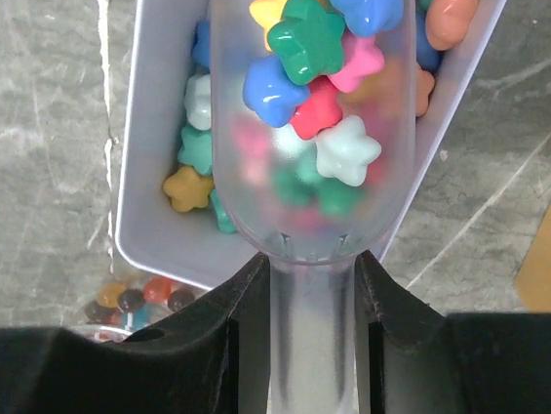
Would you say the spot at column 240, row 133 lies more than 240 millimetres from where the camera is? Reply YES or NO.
NO
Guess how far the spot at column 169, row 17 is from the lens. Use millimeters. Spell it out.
one hundred fifty millimetres
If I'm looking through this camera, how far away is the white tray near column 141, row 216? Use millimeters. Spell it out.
one hundred seventy-six millimetres
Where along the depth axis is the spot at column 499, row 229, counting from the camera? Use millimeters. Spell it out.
two hundred millimetres
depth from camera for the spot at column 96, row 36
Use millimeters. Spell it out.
two hundred millimetres
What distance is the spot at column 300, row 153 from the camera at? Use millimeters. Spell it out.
one hundred nineteen millimetres
